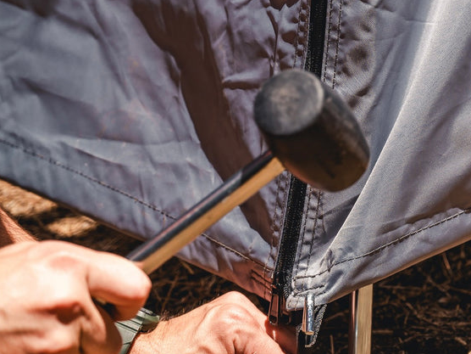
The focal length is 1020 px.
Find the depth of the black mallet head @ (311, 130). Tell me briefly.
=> Roughly 50.9 cm.
